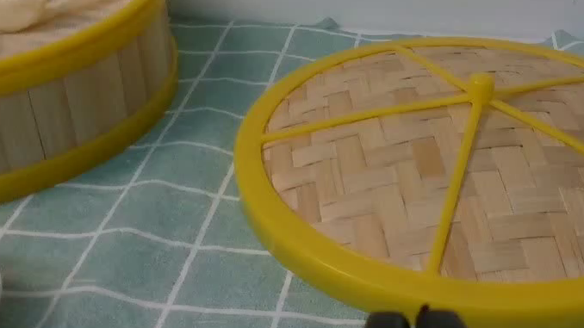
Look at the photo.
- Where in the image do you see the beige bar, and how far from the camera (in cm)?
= not found
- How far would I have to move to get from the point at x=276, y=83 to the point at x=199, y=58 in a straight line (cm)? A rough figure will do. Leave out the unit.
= 7
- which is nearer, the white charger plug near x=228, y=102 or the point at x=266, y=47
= not in this picture
